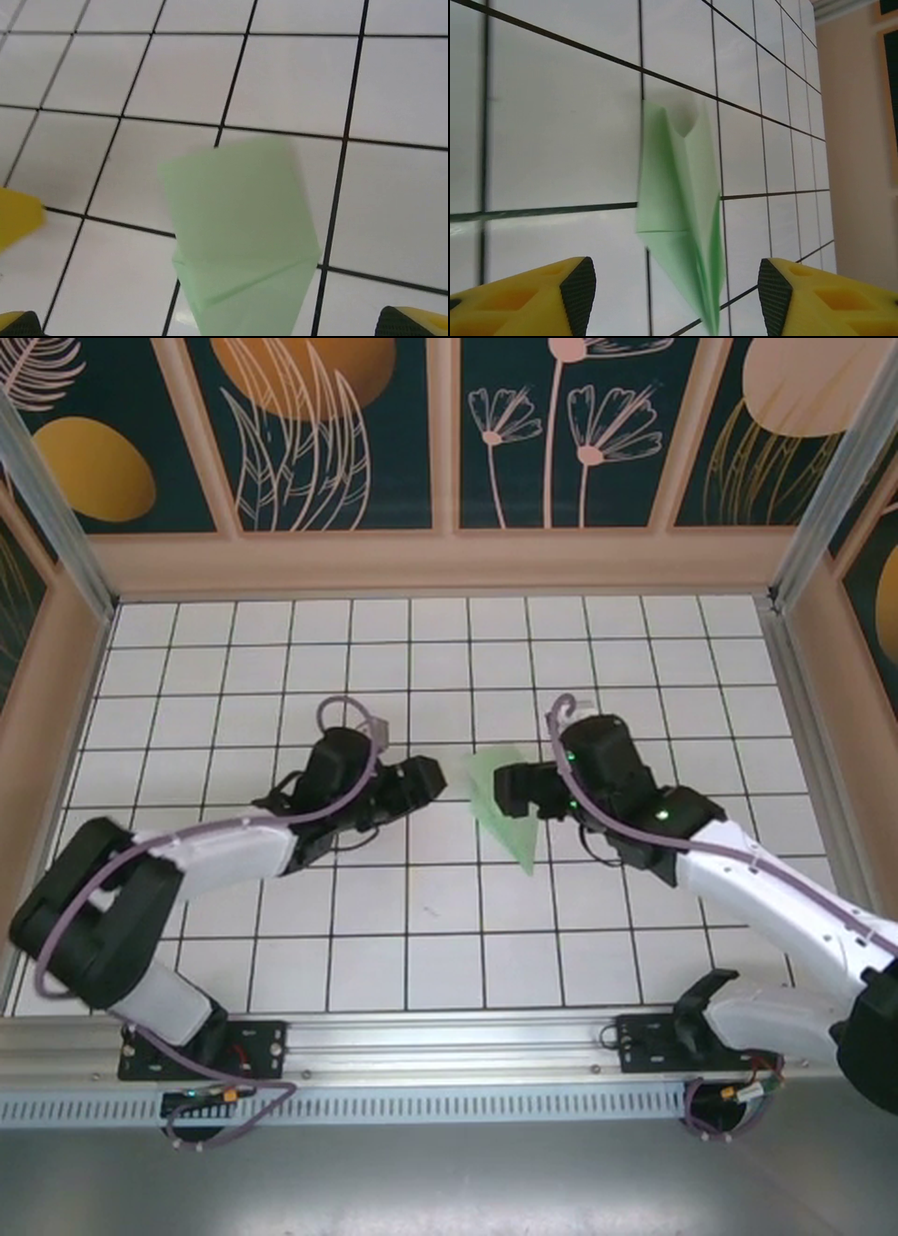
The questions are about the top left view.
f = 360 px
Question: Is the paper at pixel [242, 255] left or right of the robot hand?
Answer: right

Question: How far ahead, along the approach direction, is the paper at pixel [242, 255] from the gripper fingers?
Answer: 5.8 in

